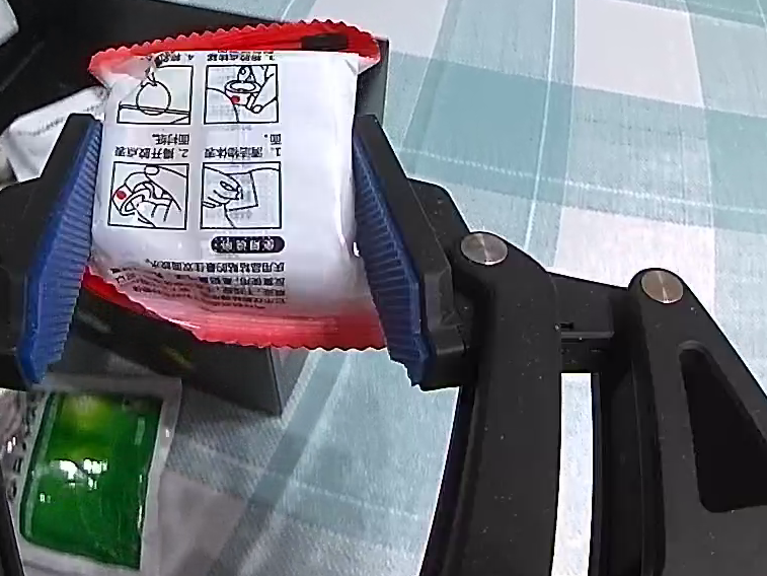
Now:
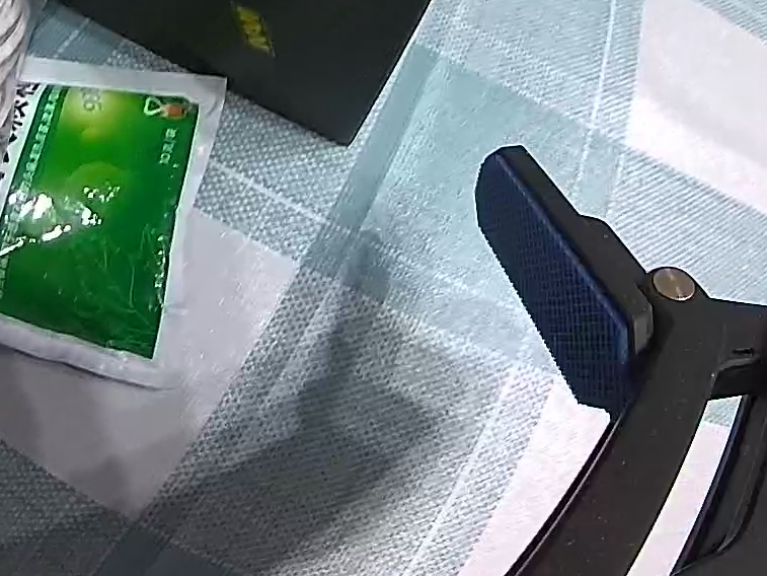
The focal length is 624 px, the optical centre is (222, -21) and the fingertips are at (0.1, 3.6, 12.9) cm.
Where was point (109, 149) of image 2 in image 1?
[98, 434]
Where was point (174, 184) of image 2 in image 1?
[146, 457]
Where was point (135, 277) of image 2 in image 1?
[121, 519]
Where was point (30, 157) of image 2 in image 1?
[42, 444]
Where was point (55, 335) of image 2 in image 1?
[71, 556]
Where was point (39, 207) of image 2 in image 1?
[51, 476]
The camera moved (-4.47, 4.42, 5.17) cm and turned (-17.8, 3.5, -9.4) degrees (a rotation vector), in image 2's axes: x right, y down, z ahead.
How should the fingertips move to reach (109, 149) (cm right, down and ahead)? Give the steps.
Same point in image 1: (98, 434)
Lens distortion: too large to triangulate
Depth ~ 14.4 cm
Right of the camera ~ -2.7 cm
Down from the camera ~ 4.1 cm
Offset = (right, down, depth) - fingertips = (-2.7, 4.1, 14.4) - (0.1, 3.6, 12.9) = (-2.8, 0.5, 1.5) cm
Between the fingers? maybe
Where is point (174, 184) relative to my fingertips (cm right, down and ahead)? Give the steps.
Same point in image 1: (146, 457)
Lens distortion: too large to triangulate
Depth ~ 14.2 cm
Right of the camera = (x - centre x) * depth / focal length = (174 - 222) * 14.2 / 624 = -1.1 cm
Down from the camera = (y - centre y) * depth / focal length = (184 - (-21)) * 14.2 / 624 = 4.7 cm
Offset = (right, down, depth) - fingertips = (-1.1, 4.7, 14.2) - (0.1, 3.6, 12.9) = (-1.2, 1.1, 1.3) cm
Between the fingers? maybe
